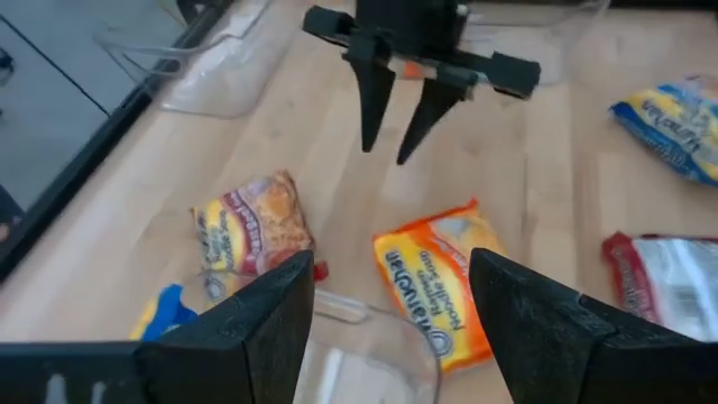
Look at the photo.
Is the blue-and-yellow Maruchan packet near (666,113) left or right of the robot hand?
right
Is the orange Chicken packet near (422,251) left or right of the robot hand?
right
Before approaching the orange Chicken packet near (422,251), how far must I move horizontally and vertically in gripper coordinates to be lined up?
4.0 cm to the right, 8.4 cm down
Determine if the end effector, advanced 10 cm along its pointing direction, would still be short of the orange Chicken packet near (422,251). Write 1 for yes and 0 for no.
1
